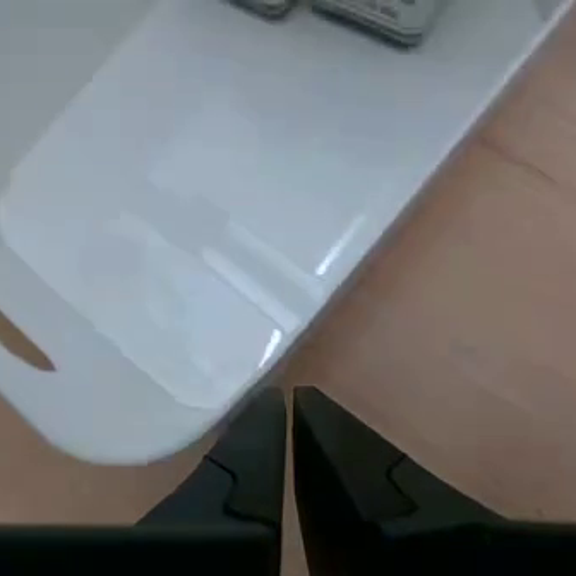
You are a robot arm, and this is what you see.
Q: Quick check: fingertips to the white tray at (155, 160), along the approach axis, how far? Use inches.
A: 4.2 inches.
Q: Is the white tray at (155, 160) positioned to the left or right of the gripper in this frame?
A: Left.
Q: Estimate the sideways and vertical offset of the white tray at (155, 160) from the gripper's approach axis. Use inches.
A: 1.5 inches to the left / 1.5 inches up.
